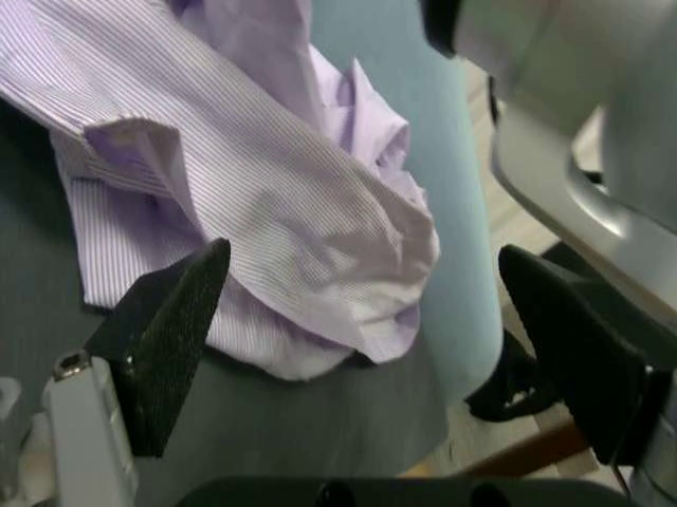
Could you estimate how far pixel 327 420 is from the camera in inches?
11.11

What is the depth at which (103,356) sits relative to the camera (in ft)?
0.241

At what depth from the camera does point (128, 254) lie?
0.185 metres

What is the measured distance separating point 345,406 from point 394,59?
0.443 metres

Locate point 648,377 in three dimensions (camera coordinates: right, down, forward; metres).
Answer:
(0.070, 0.020, 0.076)

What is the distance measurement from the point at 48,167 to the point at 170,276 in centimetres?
13.5

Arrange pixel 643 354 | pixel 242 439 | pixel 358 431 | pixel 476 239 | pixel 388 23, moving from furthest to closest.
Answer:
pixel 388 23, pixel 476 239, pixel 358 431, pixel 242 439, pixel 643 354

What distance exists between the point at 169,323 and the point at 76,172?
0.127m

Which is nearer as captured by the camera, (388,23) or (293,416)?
(293,416)

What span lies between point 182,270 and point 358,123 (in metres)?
0.290

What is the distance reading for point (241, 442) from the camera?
0.715 feet

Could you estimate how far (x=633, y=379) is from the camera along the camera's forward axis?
7.8cm

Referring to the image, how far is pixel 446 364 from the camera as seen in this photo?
18.64 inches

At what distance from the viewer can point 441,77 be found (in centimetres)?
52.5

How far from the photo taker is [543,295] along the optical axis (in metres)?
0.110

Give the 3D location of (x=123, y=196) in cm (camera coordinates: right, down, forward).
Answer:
(-11.6, -2.4, 19.0)

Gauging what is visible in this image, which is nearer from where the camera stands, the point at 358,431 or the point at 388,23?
the point at 358,431

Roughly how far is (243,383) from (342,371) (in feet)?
0.356

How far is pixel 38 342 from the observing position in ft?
0.495

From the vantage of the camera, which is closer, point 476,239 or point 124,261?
point 124,261

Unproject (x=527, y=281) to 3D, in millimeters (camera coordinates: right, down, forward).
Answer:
(67, 7, 118)

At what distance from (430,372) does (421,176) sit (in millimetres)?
210

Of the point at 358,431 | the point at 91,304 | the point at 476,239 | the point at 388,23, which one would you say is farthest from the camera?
the point at 388,23
